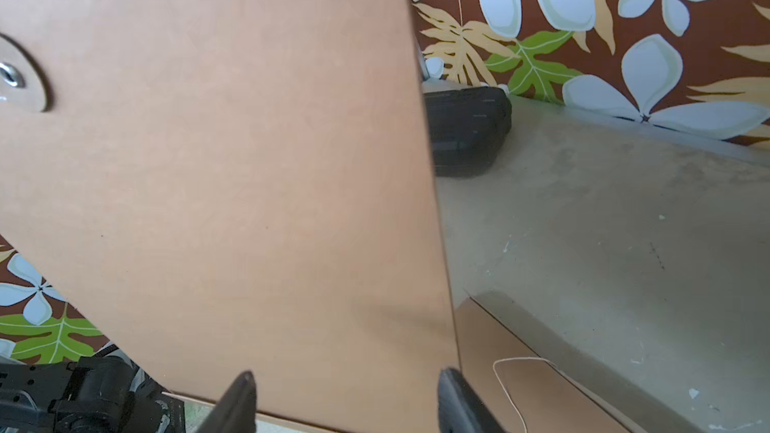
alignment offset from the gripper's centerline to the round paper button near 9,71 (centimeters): left 12, then up 7
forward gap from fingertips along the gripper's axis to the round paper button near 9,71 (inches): 2
